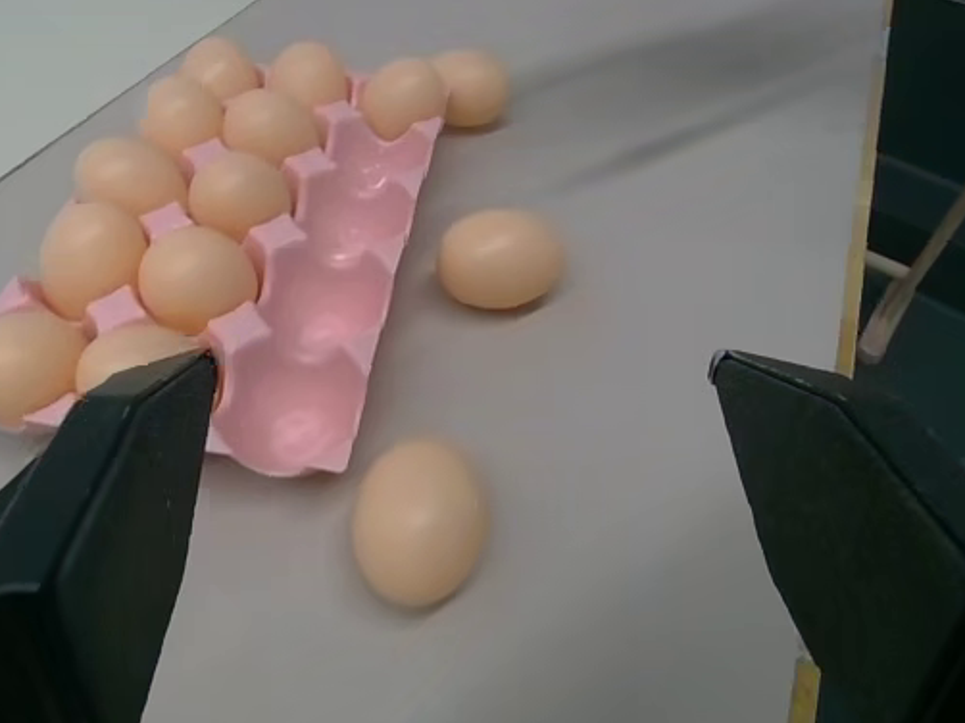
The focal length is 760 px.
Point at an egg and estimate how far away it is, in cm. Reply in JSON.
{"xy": [421, 502], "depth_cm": 20.5}
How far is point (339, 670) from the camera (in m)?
0.204
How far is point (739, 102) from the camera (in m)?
0.402
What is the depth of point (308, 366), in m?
0.254
